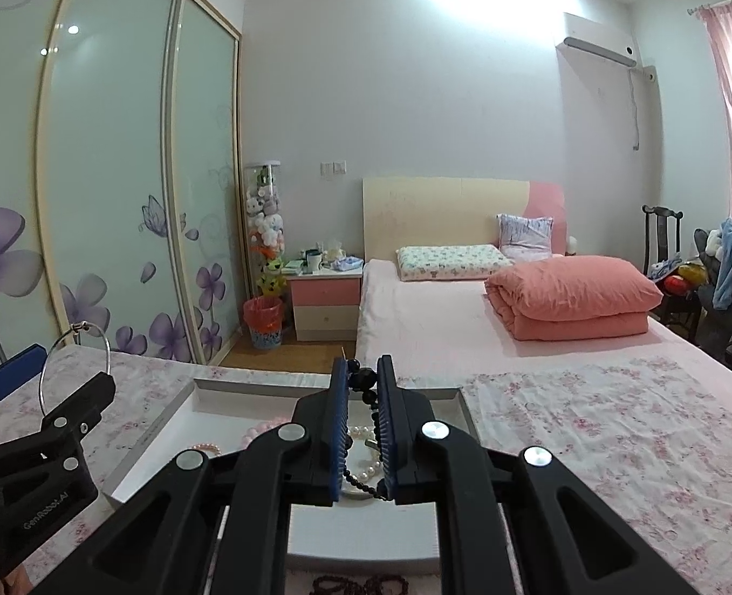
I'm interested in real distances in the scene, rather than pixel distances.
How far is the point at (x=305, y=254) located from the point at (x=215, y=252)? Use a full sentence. From the point at (x=305, y=254) to the point at (x=215, y=252) it is 1.9 ft.
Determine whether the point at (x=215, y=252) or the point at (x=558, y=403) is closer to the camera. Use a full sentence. Of the point at (x=215, y=252) and the point at (x=558, y=403), nearest the camera position is the point at (x=558, y=403).
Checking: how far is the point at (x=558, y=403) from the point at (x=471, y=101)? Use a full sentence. The segment joining the point at (x=558, y=403) and the point at (x=471, y=101) has a length of 7.3 ft.
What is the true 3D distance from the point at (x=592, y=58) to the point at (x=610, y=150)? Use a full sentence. The distance from the point at (x=592, y=58) to the point at (x=610, y=150) is 2.7 ft.
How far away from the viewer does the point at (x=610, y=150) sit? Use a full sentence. The range from the camera to the point at (x=610, y=150) is 6.4 ft.
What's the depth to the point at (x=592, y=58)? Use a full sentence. From the lens, the point at (x=592, y=58) is about 5.6 ft away.
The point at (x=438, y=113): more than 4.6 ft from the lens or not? Yes.
